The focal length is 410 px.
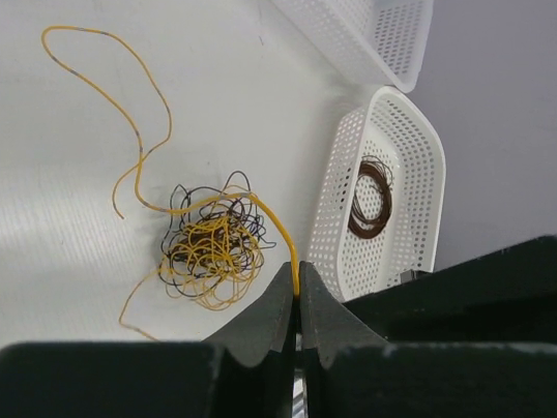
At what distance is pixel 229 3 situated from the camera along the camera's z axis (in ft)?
1.798

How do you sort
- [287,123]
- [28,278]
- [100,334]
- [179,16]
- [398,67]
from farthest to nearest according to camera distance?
[398,67] > [287,123] > [179,16] > [100,334] > [28,278]

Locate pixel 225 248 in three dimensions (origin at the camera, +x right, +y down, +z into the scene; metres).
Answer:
(-0.063, 0.045, 0.452)

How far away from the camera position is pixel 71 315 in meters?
0.388

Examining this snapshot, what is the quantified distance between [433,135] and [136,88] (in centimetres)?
49.6

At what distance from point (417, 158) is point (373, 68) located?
225 millimetres

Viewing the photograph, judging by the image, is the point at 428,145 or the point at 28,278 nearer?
the point at 28,278

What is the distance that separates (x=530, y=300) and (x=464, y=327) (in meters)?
0.029

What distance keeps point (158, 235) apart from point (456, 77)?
0.621m

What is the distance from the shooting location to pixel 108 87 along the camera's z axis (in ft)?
1.413

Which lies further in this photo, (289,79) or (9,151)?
(289,79)

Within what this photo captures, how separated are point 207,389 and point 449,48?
2.796 feet

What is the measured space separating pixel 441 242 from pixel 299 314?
2.671ft

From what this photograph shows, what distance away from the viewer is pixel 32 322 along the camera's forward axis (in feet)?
1.202

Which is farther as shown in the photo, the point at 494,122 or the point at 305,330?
the point at 494,122

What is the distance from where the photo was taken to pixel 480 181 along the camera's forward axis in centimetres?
75.7

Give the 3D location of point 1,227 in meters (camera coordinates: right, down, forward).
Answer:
(-0.241, 0.016, 0.358)

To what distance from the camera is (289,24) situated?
24.22 inches

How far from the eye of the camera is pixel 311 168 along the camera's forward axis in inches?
24.47

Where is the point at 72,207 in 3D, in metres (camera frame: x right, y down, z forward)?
(-0.200, -0.001, 0.397)

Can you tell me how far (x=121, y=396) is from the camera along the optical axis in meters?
0.031

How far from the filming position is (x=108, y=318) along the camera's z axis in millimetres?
409

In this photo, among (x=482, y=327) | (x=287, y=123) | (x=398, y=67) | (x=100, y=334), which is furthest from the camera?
(x=398, y=67)
